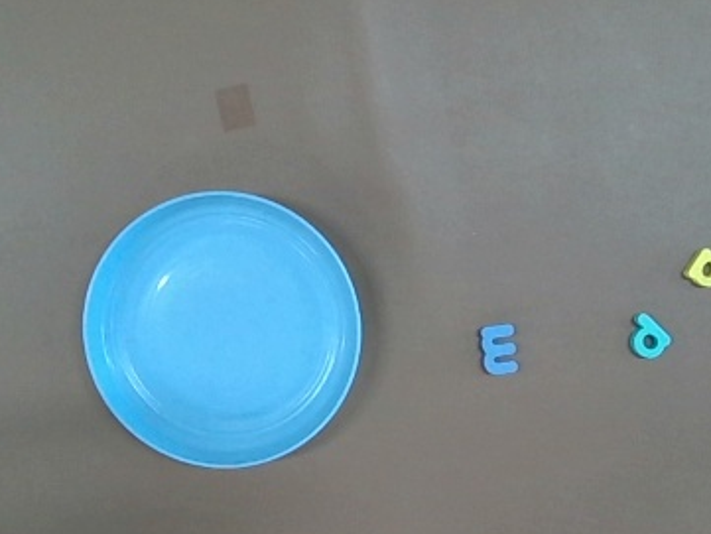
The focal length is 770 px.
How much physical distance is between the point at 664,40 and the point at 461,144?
6.32 inches

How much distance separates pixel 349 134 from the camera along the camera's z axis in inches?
21.96

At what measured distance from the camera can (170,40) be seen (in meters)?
0.555

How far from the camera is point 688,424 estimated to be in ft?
1.861

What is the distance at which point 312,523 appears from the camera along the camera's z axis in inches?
22.36

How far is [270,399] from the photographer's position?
0.560m

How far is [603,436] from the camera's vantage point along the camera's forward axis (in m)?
0.567

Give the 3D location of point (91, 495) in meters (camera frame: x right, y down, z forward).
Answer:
(-0.202, 0.174, 0.566)

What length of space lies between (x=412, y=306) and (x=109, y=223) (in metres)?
0.229

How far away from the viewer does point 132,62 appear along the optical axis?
1.820 ft

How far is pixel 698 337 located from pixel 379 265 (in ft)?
0.801

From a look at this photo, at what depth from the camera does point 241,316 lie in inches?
22.01

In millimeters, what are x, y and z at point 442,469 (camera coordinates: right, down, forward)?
(66, 154, 567)

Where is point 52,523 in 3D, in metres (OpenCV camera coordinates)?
(-0.233, 0.196, 0.566)

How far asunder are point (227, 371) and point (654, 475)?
33.3 cm

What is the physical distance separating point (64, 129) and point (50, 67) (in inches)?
1.69

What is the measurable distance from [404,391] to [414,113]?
201 mm

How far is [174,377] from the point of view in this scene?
55.9cm
